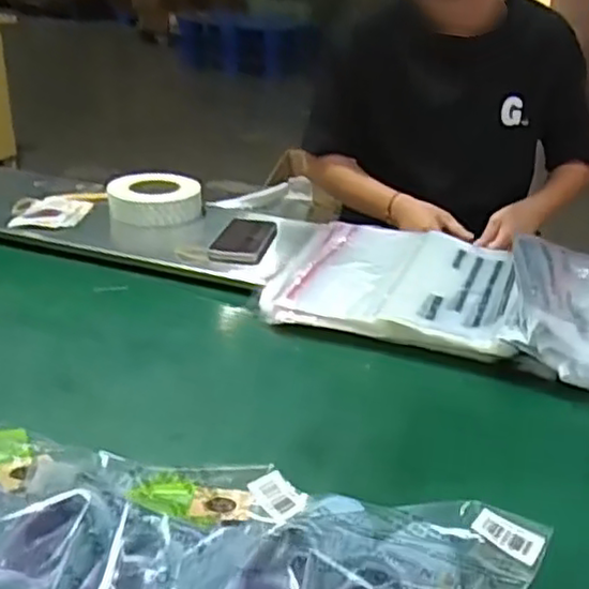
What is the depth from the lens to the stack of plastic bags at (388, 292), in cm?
99.1
